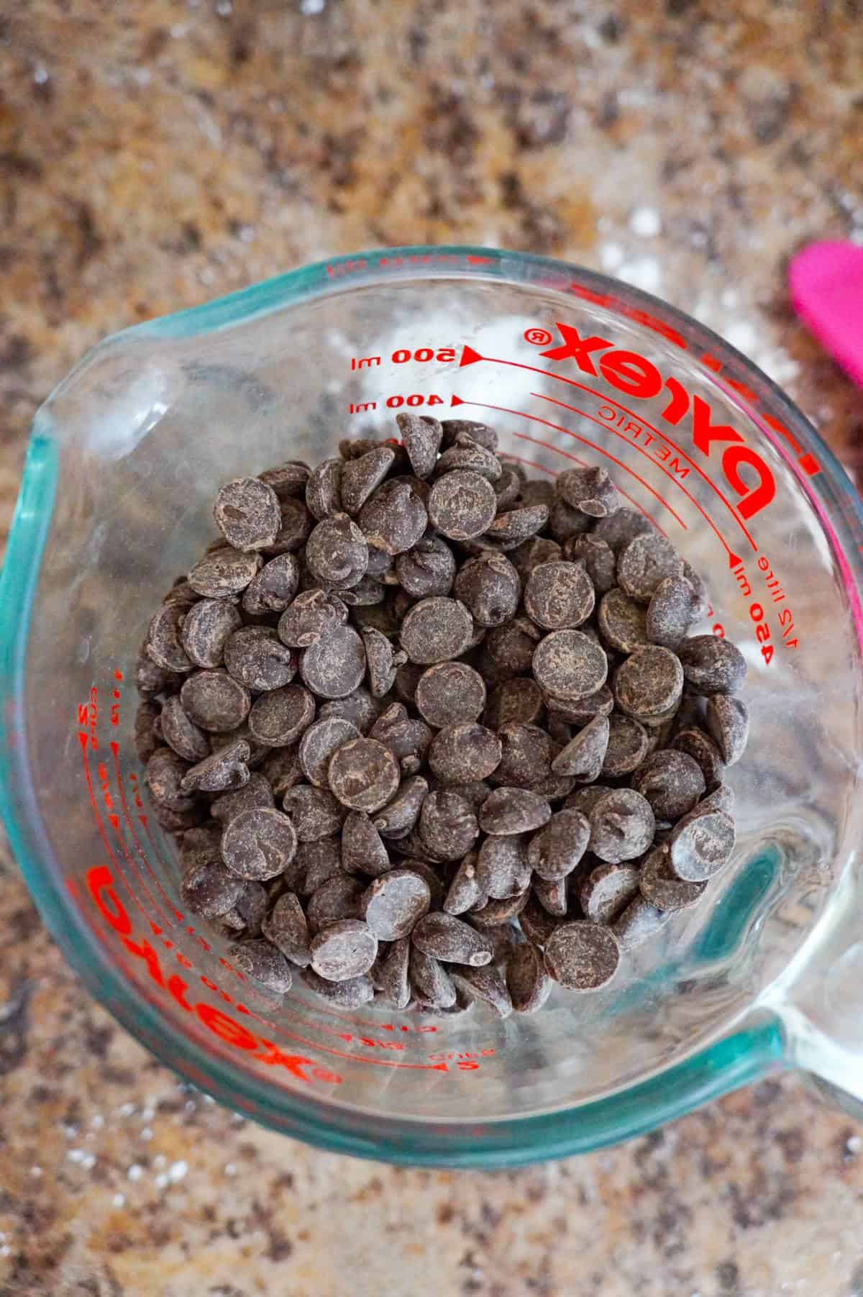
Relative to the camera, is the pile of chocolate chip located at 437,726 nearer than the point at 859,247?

yes

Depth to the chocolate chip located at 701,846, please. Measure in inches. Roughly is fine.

around 7 inches

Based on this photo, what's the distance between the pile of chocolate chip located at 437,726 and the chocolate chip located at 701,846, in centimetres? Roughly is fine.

around 4 centimetres

